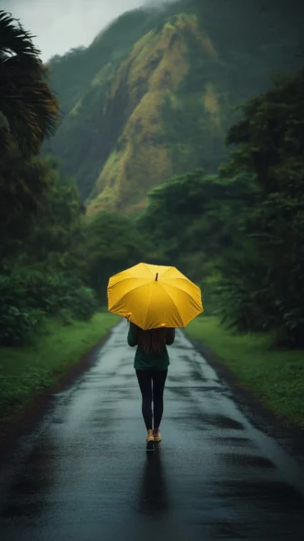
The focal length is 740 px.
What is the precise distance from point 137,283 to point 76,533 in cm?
359

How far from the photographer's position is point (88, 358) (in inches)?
851

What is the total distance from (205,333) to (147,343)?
26.7 metres

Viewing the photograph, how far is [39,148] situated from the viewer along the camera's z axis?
46.6 feet

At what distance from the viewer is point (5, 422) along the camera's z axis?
405 inches

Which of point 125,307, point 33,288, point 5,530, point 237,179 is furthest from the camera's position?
point 237,179

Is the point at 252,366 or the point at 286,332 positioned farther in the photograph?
the point at 286,332

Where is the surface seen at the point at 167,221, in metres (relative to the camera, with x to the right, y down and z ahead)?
(1.62, -5.20, 78.69)

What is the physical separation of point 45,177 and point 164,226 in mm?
53411

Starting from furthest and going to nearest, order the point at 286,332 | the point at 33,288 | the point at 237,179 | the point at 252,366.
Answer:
the point at 237,179, the point at 33,288, the point at 286,332, the point at 252,366

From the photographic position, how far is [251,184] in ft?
239

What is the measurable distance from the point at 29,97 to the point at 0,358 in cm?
698

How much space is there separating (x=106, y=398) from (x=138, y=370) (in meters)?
4.44

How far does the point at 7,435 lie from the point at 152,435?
210 centimetres

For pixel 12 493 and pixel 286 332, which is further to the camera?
pixel 286 332

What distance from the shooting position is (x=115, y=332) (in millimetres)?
37157

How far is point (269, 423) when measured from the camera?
10268 mm

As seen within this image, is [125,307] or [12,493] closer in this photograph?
[12,493]

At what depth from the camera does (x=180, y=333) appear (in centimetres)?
3707

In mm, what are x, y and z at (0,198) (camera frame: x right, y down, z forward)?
(-4311, -2044, 21027)

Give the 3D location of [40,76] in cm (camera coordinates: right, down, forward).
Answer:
(-230, -399, 1518)

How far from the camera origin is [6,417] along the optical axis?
10.8 metres

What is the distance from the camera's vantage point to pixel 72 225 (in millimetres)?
52057
